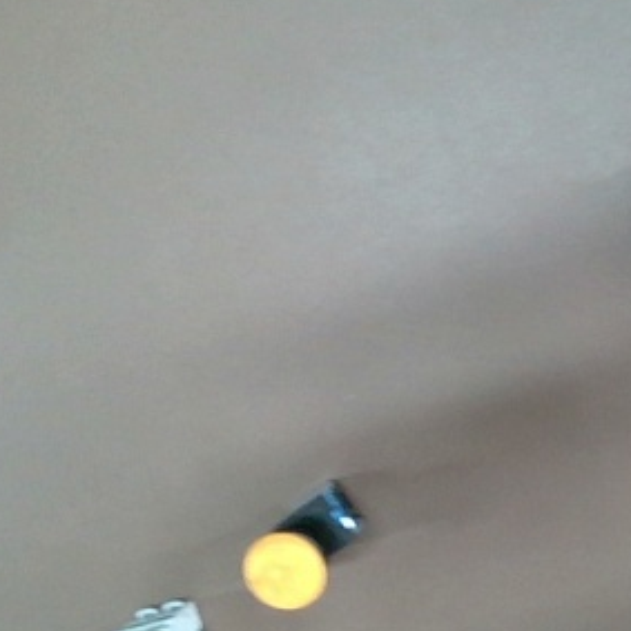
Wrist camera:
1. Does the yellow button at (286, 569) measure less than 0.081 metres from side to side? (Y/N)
Y.
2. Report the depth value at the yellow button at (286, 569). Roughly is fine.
Depth: 16 inches.
